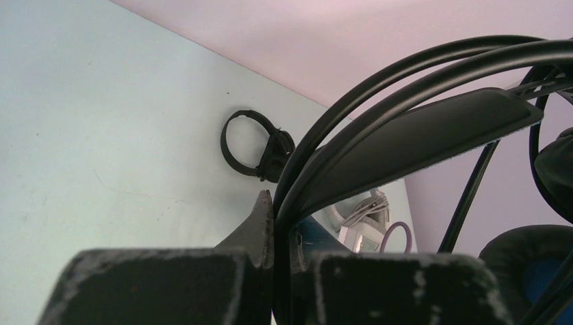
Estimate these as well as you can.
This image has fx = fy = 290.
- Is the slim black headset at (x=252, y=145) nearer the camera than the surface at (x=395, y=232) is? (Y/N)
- Y
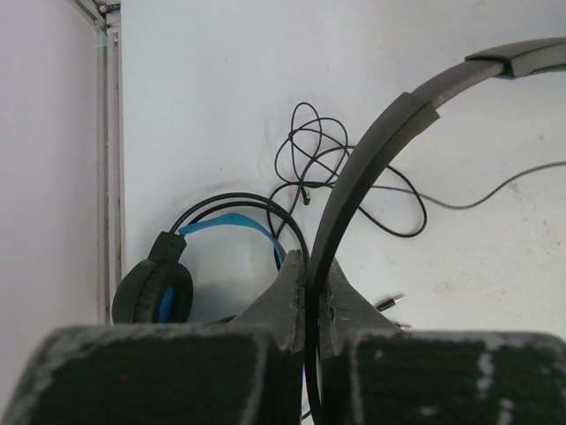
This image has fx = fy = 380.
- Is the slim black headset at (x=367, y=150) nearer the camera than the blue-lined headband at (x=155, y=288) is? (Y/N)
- Y
